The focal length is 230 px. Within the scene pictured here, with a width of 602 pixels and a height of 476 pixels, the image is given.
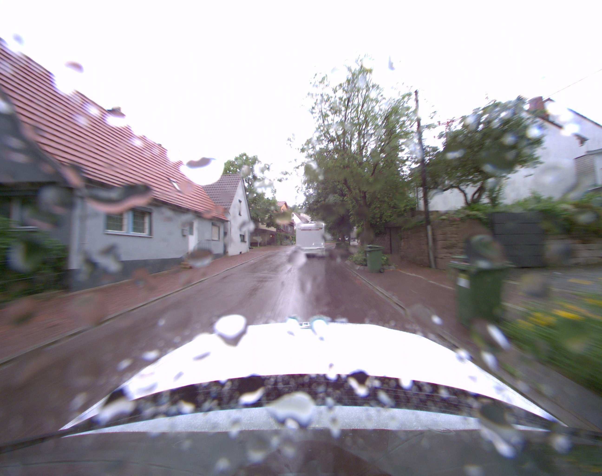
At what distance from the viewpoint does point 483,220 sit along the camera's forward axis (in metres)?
9.52

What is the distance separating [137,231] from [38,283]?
331 cm

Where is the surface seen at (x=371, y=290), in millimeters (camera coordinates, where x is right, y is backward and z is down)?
(1905, -6501, 1525)

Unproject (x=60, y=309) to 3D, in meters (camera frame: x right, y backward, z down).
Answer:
(-5.43, -5.00, 1.60)

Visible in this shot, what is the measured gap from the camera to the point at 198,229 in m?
13.2

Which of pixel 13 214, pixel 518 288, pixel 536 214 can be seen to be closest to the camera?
pixel 518 288

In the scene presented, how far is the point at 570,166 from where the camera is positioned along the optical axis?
14.6 meters

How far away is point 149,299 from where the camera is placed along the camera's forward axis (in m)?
5.79

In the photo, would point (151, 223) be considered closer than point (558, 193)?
Yes

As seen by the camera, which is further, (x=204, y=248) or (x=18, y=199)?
(x=204, y=248)

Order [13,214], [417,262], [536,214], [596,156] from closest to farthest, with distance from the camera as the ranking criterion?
[13,214] → [536,214] → [417,262] → [596,156]

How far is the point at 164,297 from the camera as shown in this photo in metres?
6.08

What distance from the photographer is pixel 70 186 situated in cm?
636

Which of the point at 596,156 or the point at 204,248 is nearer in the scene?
the point at 204,248

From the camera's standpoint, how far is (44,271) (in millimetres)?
5893

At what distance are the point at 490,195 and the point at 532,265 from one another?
5319mm

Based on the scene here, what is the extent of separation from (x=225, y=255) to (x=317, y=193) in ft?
31.6

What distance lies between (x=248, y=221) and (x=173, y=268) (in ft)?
41.7

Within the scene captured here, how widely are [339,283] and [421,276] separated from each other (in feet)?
10.8

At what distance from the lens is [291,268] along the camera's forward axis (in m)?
11.4

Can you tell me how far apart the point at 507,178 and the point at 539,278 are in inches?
238

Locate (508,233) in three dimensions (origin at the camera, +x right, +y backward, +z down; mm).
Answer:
(8247, -9144, -143)

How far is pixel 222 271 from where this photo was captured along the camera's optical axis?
10.6 m
